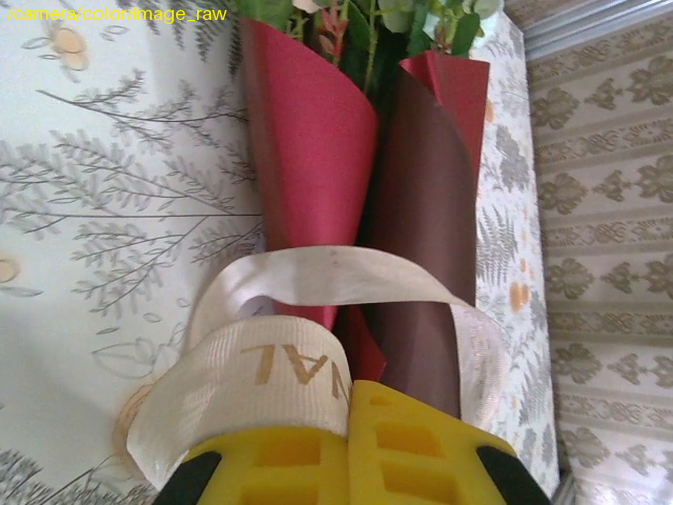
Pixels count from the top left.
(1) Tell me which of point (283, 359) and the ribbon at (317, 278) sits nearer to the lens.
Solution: point (283, 359)
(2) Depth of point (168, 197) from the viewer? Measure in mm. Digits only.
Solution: 192
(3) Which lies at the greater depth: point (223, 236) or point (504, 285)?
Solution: point (504, 285)
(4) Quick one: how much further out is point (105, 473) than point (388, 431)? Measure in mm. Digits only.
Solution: 93
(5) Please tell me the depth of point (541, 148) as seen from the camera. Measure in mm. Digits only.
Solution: 692
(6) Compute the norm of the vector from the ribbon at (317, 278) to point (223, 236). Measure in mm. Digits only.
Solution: 69
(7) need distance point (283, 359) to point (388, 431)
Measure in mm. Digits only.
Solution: 22
